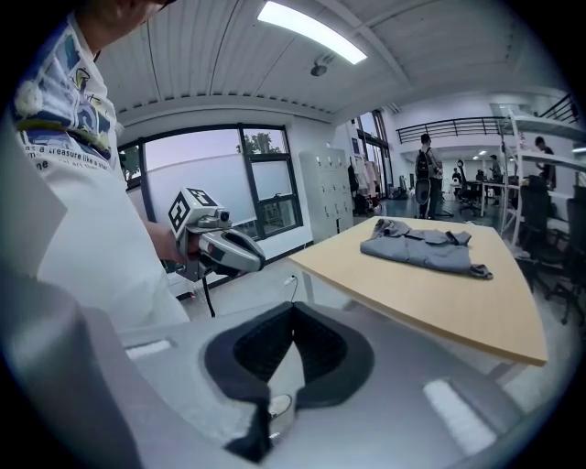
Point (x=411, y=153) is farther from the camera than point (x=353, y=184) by 176 centimetres.
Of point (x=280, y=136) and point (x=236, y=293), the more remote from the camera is point (x=280, y=136).
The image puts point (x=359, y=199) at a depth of 339 centimetres.
